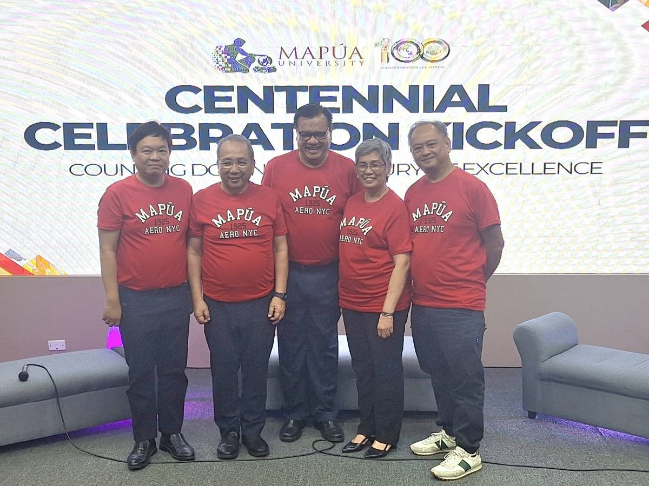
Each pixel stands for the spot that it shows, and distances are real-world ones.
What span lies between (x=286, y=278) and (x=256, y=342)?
34 centimetres

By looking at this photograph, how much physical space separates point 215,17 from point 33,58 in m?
1.33

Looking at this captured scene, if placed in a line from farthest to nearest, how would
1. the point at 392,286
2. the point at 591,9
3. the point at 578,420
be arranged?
the point at 591,9 → the point at 578,420 → the point at 392,286

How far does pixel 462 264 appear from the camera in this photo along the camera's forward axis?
2.25 m

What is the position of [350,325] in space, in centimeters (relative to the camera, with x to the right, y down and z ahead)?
(12, 40, 244)

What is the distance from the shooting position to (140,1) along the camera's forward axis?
11.7ft

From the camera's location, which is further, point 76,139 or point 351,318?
point 76,139

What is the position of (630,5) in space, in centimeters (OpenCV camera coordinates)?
(211, -164, 351)

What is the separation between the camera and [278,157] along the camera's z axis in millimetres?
2602

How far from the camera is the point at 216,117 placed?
3639mm

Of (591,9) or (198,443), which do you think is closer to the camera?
(198,443)

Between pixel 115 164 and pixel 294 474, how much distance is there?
2503 millimetres

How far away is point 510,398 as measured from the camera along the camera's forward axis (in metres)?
3.28

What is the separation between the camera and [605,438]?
2697 millimetres

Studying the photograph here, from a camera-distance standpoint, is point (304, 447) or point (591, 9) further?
point (591, 9)

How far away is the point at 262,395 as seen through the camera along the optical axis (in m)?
2.51

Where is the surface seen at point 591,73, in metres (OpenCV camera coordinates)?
(1.87, -1.18, 3.55)

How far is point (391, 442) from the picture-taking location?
97.5 inches

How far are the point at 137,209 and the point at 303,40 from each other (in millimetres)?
1937

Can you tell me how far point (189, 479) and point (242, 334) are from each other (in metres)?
0.69

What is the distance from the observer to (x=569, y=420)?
2.85 metres

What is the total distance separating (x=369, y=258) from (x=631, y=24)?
109 inches

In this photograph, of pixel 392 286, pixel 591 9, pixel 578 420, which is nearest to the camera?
pixel 392 286
